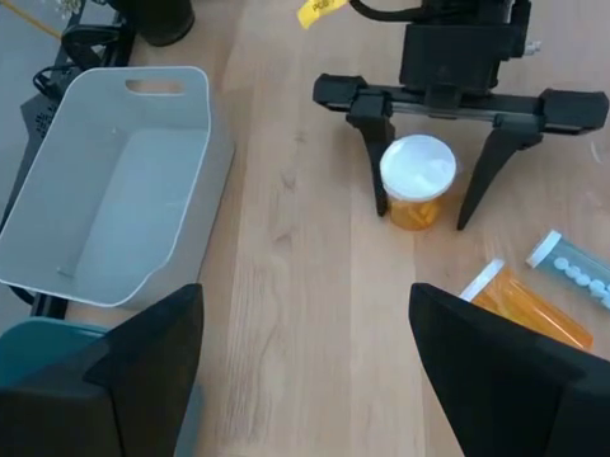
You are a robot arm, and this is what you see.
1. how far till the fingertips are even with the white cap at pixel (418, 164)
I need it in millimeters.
160 millimeters
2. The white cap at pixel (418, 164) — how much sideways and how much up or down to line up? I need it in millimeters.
81 millimeters to the right and 8 millimeters up
